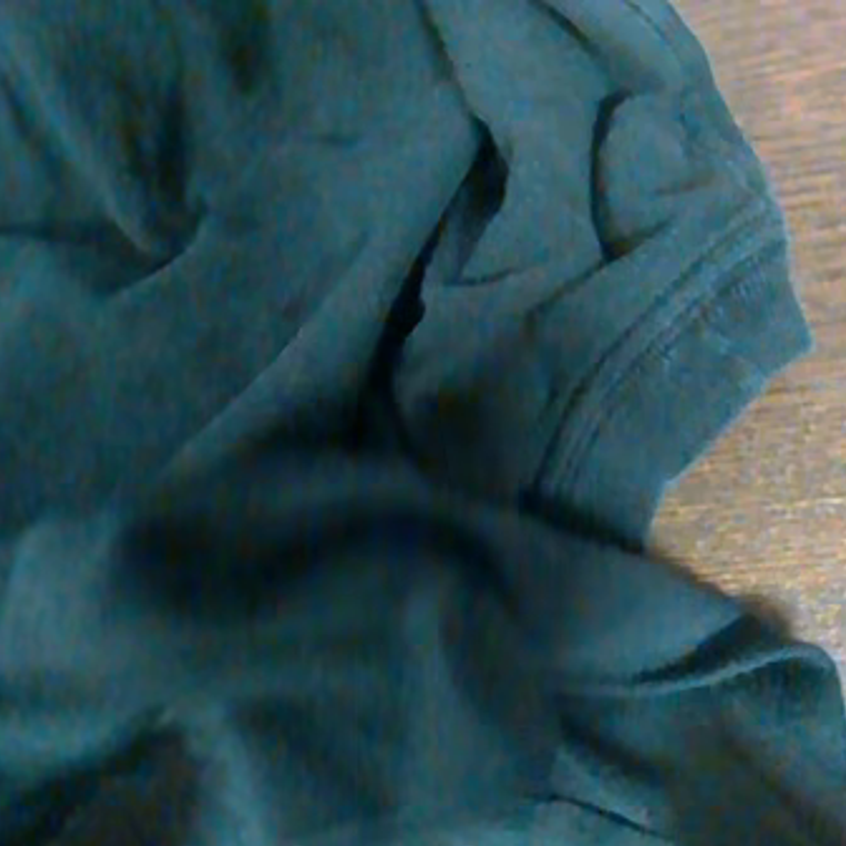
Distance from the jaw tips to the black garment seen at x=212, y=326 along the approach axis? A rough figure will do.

For the fingertips to be even with the black garment, the arm must advance 11 cm.

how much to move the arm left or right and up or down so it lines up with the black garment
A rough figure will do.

In the plane at right angles to the fingers, the tool must move to align with the black garment by 5 cm left and 2 cm up.

